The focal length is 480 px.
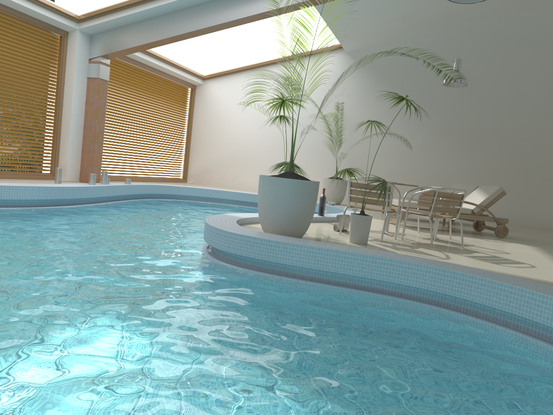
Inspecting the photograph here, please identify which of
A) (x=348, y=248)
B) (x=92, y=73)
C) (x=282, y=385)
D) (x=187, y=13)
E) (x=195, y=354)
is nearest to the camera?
(x=282, y=385)

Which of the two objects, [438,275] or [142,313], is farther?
[438,275]

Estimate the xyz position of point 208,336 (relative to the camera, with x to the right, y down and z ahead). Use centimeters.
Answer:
(-38, 73, 271)

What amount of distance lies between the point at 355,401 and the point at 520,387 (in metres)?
0.99

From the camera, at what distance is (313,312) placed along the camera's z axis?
341 cm

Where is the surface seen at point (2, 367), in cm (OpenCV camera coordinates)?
(-118, 69, 207)

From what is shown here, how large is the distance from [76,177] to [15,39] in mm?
2822

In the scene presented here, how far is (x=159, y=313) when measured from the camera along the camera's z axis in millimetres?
3014

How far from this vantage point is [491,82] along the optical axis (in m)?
12.0

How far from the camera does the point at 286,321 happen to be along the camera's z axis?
10.3 ft

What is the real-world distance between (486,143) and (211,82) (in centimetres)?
798

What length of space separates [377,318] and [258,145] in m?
11.1

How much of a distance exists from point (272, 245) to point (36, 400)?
9.05 ft

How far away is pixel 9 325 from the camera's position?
2.56 m

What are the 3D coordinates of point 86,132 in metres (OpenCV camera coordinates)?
(-4.00, -1.57, 10.06)

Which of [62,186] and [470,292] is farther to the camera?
[62,186]

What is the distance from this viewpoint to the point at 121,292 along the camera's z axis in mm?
3377

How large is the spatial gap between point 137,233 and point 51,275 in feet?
7.70

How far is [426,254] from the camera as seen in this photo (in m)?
5.11

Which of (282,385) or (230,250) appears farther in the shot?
(230,250)

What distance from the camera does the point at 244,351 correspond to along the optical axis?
2.55m

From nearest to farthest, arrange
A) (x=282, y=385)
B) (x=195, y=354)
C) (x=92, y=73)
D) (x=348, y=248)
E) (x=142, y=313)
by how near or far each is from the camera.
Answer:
1. (x=282, y=385)
2. (x=195, y=354)
3. (x=142, y=313)
4. (x=348, y=248)
5. (x=92, y=73)

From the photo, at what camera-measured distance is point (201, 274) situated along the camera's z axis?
4174 mm
